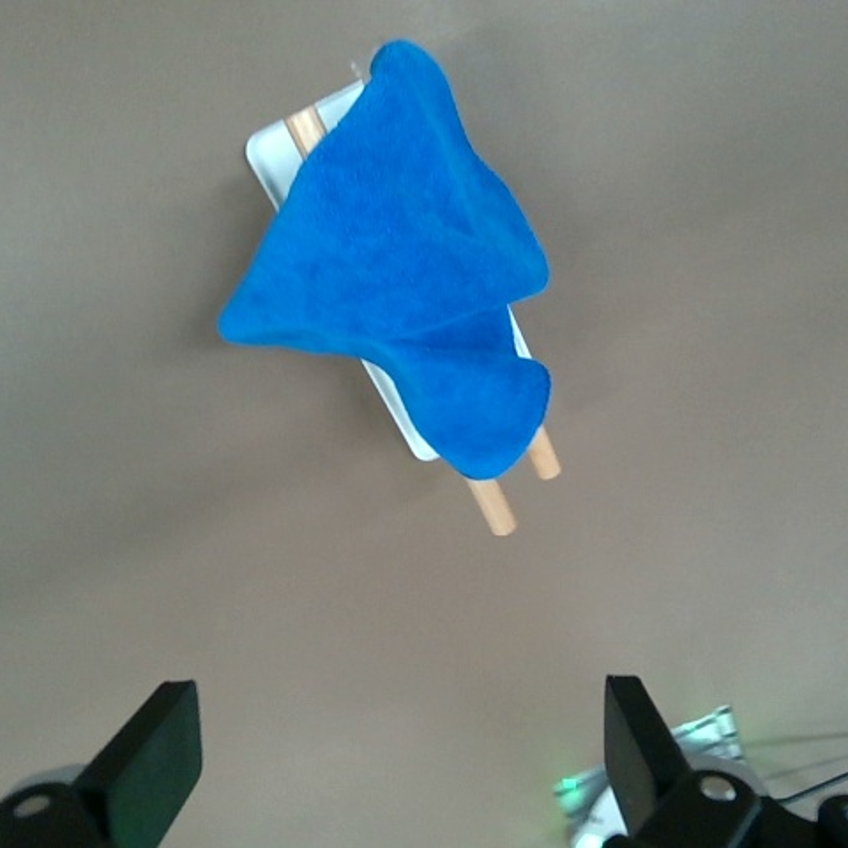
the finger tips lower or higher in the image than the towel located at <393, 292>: Lower.
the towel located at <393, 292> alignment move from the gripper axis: 0.015 m left; 0.111 m up.
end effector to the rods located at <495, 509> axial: 0.219 m.
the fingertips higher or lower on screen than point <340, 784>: Higher.
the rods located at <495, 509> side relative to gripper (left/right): Right.
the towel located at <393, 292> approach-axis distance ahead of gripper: 0.150 m.
